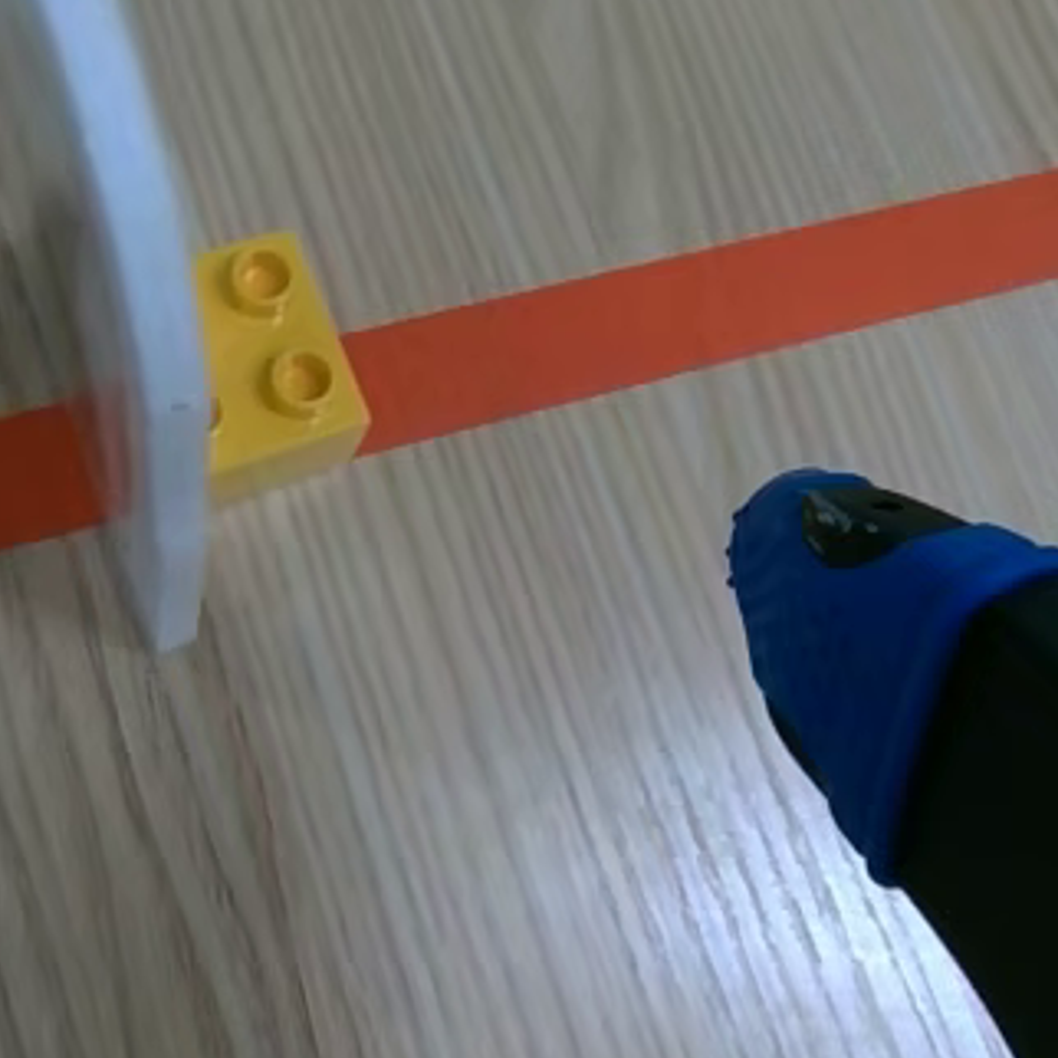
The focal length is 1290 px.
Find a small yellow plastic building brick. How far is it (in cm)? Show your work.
Location: (267, 366)
Edges: (275, 233), (291, 479)
Apparent size = √((291 - 275)² + (479 - 233)²) = 247 px
Actual size ≈ 3.6 cm
Distance = focal length × actual size / apparent size = 1290 × 3.6 / 247 = 18.8 cm
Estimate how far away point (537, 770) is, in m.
0.19
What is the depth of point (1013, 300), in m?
0.23
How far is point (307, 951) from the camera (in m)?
0.18
